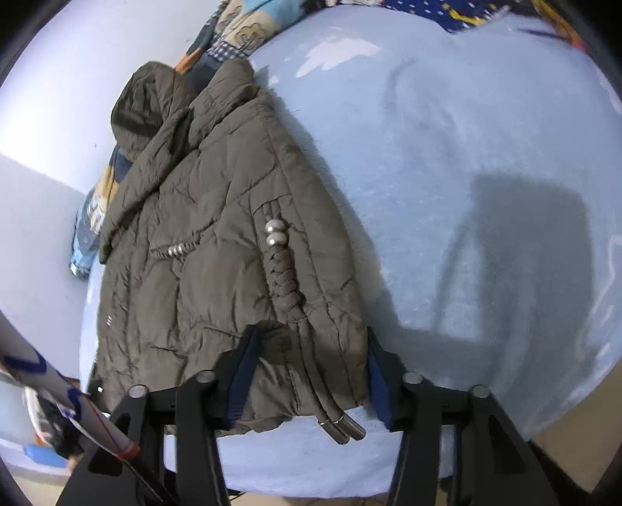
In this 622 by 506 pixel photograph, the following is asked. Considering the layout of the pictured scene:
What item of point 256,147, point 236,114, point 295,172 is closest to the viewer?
point 295,172

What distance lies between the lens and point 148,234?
238 mm

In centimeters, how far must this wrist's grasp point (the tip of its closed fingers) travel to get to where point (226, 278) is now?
5.7

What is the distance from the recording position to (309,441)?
4.62 inches

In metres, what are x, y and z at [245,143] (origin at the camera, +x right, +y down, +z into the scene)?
(-0.050, -0.099, 0.166)

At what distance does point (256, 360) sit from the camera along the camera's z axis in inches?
4.02

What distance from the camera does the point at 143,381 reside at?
0.570 feet

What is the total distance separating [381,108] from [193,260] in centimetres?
19.3

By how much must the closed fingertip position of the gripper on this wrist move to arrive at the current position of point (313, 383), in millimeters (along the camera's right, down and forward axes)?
(2, 16, -33)

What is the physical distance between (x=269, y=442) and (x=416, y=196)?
18.9 cm

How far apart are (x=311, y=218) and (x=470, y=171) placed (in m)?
0.10

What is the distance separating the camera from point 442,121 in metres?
0.12

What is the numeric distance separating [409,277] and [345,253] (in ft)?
0.13

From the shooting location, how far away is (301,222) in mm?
121

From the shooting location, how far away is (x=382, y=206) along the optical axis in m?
0.13

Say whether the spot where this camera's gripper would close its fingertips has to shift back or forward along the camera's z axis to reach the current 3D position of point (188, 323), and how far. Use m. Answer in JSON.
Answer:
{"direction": "forward", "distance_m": 0.026}

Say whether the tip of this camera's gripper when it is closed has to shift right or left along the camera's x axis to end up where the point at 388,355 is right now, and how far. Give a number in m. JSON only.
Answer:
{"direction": "right", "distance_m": 0.031}

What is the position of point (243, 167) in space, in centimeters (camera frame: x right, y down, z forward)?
(-4.7, -7.3, 15.7)

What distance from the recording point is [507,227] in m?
0.09

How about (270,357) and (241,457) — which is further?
(241,457)

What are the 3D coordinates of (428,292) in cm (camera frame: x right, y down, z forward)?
(6.3, 1.3, 11.1)

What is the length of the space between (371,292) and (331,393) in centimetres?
5.8

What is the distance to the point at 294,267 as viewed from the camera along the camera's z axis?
117mm

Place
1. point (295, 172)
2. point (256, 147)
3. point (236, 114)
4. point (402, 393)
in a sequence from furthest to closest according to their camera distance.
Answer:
point (236, 114), point (256, 147), point (295, 172), point (402, 393)

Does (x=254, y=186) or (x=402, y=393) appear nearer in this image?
(x=402, y=393)

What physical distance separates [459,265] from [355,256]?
0.06 m

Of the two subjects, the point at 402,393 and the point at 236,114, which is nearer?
the point at 402,393
